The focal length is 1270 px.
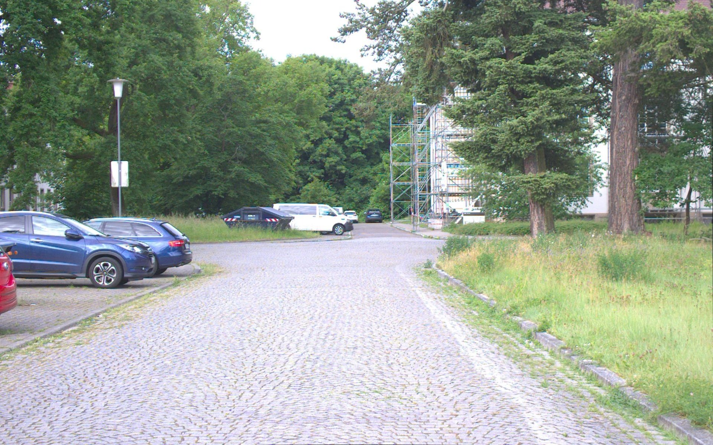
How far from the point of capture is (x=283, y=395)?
424 inches

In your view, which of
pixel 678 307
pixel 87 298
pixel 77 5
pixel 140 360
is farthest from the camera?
pixel 77 5

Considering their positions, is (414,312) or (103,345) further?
(414,312)

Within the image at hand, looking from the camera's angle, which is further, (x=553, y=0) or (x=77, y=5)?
(x=77, y=5)

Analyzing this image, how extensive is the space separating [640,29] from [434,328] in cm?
1740

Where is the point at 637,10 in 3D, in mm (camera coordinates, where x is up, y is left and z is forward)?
(6025, -8283, 37225)

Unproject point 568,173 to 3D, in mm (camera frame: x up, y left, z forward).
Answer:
(1451, -7070, 41987)

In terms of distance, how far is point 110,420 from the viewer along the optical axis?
368 inches

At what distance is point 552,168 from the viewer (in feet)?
133

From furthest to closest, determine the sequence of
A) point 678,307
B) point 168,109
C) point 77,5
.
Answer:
point 168,109, point 77,5, point 678,307

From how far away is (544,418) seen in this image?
9478 mm

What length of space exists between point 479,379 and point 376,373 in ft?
3.25

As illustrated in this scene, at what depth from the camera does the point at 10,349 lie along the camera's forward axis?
15.3 metres

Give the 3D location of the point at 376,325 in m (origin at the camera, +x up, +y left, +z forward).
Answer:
(-1.44, -0.30, 17.19)

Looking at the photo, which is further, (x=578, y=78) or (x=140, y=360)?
(x=578, y=78)

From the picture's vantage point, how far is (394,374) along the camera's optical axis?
11998mm

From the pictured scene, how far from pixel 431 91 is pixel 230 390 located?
96.4 feet

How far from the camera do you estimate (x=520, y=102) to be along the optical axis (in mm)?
37306

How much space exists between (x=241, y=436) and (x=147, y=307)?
43.8ft

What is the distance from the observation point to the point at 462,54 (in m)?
37.0

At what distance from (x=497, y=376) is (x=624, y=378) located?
51.3 inches

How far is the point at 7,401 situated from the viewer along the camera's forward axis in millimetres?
10784

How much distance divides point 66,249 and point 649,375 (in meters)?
17.4
